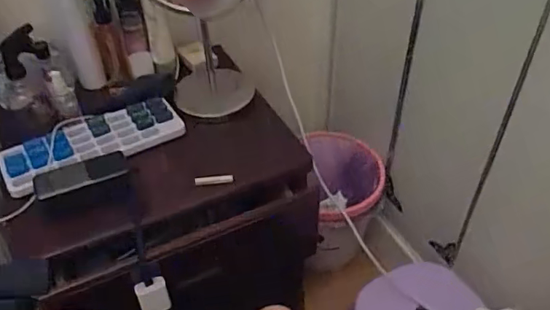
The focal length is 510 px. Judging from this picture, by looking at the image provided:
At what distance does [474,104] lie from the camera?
1044 mm

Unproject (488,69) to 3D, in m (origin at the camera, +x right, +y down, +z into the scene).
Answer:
(0.421, -0.167, 1.008)

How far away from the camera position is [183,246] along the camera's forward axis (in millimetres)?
732

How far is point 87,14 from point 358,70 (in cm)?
85.2

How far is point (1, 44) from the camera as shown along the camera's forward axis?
822 millimetres

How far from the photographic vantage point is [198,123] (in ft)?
2.876

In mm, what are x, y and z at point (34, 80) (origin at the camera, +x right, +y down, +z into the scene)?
(-407, -125, 867)

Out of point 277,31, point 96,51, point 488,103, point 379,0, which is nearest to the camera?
point 96,51

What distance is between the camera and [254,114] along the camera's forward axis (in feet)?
2.905

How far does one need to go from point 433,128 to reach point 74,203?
0.748 m

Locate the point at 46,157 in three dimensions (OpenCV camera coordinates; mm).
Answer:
(-361, 4, 803)

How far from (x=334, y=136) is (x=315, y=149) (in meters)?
0.057

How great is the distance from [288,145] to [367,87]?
0.802 m

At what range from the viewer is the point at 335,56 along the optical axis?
1.464 metres

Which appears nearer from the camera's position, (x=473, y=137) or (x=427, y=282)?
(x=427, y=282)

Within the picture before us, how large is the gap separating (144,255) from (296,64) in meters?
0.935

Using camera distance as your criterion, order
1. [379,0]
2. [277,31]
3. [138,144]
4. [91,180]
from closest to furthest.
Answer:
1. [91,180]
2. [138,144]
3. [379,0]
4. [277,31]

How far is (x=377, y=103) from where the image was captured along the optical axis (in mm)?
1631

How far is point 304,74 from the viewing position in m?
1.553

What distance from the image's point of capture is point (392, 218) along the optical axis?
1.228 metres

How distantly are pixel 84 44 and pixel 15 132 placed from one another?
230 mm

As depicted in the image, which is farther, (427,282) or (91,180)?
(427,282)

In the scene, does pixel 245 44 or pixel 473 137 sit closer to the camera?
pixel 473 137
